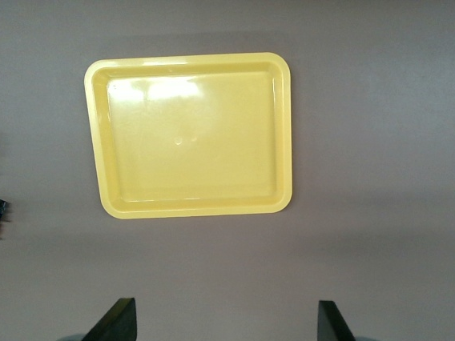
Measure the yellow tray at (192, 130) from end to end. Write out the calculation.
Real span ~ 33.3 cm
Endpoints: (92, 140), (290, 131)
Span in the image = sqrt((290 - 92)**2 + (140 - 131)**2) = 198 px
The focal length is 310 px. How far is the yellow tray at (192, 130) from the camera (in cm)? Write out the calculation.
Depth = focal length * real span / span in the image = 310 * 33.3 / 198 = 52.1 cm
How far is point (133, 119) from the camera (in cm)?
54.0
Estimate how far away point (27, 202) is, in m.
0.569
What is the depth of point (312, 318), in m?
0.621
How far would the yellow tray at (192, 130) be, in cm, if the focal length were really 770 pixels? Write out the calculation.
Depth = focal length * real span / span in the image = 770 * 33.3 / 198 = 129.5 cm
